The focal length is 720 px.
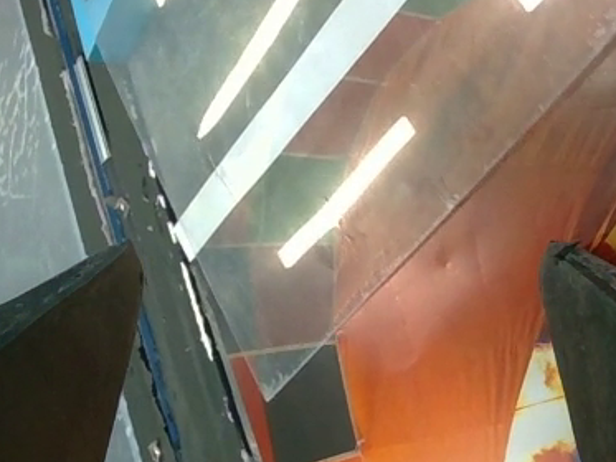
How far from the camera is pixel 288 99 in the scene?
0.227m

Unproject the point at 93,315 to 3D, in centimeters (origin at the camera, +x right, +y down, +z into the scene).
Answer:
(-3.6, 1.4, 12.4)

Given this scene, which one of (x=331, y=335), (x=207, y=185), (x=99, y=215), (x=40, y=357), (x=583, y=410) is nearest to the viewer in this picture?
(x=40, y=357)

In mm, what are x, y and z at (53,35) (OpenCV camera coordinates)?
(-154, -119, 434)

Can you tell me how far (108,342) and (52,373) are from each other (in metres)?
0.023

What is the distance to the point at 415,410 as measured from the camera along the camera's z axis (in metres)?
0.198

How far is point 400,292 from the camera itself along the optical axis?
0.196 meters

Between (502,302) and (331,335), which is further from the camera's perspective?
(331,335)

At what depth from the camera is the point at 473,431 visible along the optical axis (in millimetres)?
180

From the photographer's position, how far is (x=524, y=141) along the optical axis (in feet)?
0.507

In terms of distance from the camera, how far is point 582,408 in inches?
4.97

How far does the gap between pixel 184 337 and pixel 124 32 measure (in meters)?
0.144

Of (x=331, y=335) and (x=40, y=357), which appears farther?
(x=331, y=335)

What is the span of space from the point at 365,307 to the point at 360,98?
61mm

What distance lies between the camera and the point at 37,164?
501 millimetres

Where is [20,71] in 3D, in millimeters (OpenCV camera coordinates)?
(-205, -114, 513)

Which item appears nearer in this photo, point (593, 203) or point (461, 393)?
point (593, 203)

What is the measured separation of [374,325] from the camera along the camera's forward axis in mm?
207

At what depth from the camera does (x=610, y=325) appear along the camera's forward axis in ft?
0.364

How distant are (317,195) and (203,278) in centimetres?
9.3

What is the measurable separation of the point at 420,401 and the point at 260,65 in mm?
127

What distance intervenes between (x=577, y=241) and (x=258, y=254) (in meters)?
0.133

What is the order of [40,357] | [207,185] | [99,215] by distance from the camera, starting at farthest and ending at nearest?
[99,215] > [207,185] > [40,357]
